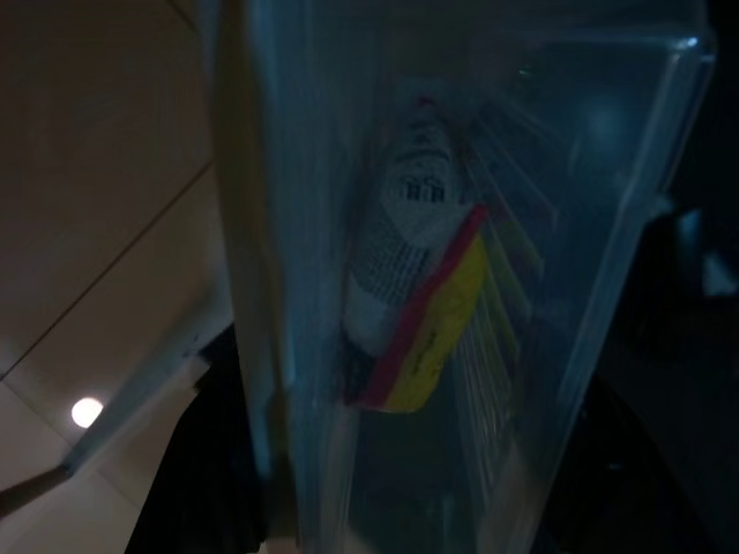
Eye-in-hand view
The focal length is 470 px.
Seen from the camera, pixel (45, 417) lies at a depth of 66 cm.
Measured from the camera, pixel (618, 411) is 7 cm away.
As the crow flies, pixel (94, 446) to pixel (156, 358) is 18 cm.
Pixel (7, 382) sits deeper in the scene than pixel (265, 469), by 58 cm.
Looking through the camera, pixel (7, 345) is about 64 cm away.
